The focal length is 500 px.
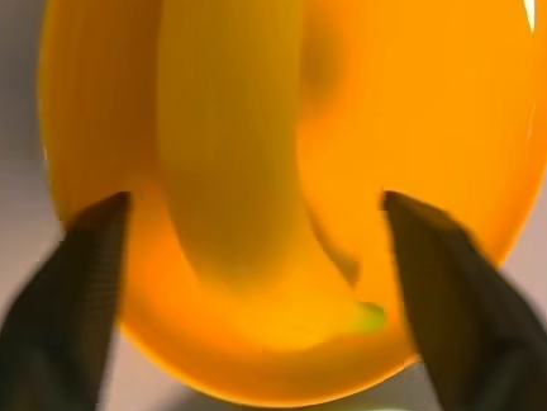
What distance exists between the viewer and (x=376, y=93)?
7.25 inches

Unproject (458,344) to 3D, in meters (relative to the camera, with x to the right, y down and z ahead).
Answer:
(0.034, 0.026, 0.098)

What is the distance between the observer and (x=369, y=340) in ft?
0.650

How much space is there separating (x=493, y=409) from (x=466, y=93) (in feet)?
0.476

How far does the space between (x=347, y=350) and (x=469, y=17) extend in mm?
135

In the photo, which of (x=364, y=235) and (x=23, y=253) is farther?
(x=364, y=235)

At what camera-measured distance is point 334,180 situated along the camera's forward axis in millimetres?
184

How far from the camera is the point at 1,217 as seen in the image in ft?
0.422

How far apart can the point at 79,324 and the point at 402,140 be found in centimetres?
14.8

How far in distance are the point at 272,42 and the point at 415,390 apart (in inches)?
7.00

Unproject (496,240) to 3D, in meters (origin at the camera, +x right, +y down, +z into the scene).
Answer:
(0.096, 0.015, 0.229)

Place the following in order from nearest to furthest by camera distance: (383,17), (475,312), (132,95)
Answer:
(475,312)
(132,95)
(383,17)

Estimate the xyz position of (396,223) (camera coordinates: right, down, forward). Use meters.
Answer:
(0.030, 0.004, 0.128)

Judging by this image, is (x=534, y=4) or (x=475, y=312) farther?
(x=534, y=4)

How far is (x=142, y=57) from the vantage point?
0.125 meters

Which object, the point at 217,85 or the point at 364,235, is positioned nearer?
the point at 217,85

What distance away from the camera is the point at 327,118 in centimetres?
17.6

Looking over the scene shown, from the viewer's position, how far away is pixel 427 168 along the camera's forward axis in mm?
208

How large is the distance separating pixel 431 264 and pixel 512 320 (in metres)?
0.023

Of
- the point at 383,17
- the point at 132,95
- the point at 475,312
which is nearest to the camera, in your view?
the point at 475,312

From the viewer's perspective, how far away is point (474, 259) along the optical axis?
0.332ft

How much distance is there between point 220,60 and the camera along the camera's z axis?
111 millimetres
